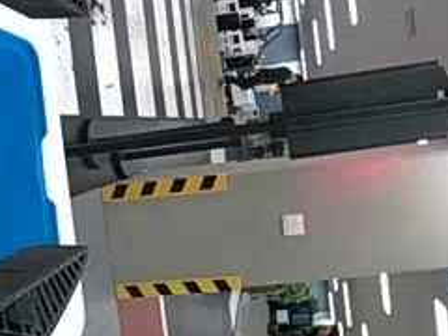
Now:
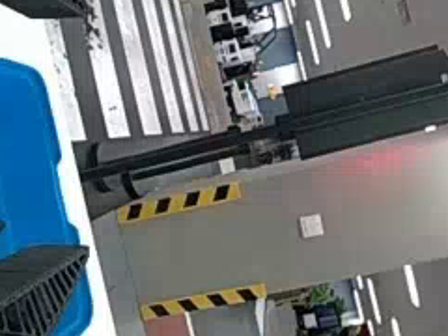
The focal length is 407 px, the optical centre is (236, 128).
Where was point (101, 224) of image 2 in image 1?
[84, 201]
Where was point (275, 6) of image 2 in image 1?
[284, 2]
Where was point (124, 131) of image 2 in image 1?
[118, 110]
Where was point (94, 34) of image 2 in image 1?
[98, 9]
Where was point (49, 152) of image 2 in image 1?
[35, 127]
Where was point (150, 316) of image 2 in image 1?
[124, 296]
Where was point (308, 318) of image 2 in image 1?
[281, 314]
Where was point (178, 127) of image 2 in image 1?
[173, 112]
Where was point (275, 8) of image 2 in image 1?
[283, 4]
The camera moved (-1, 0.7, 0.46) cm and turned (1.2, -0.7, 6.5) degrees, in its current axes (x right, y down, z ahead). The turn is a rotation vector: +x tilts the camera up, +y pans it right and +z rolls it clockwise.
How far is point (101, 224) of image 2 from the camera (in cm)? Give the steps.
Match in image 1: (84, 201)
Lens distortion: small
Without the rotation = (84, 201) rotated by (-1.2, 0.7, -6.5) degrees = (99, 226)
Disparity in x = 99 - 101 = -2 px, too small to triangulate
Depth: about 231.3 cm
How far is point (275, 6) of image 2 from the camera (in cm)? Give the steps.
Match in image 1: (284, 2)
Lens distortion: small
Without the rotation = (284, 2) rotated by (-1.2, 0.7, -6.5) degrees = (275, 6)
Disparity in x = 275 - 275 = 0 px, too small to triangulate
Depth: about 932.8 cm
